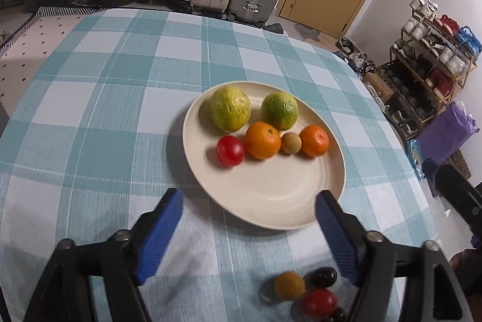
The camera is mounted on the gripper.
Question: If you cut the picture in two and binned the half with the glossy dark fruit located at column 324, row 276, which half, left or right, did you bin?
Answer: Right.

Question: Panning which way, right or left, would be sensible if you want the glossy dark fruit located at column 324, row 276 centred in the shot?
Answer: Right.

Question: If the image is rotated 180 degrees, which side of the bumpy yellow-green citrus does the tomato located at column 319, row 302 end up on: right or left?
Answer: Left.

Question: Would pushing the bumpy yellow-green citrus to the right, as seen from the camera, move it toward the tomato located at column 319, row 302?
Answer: Yes.

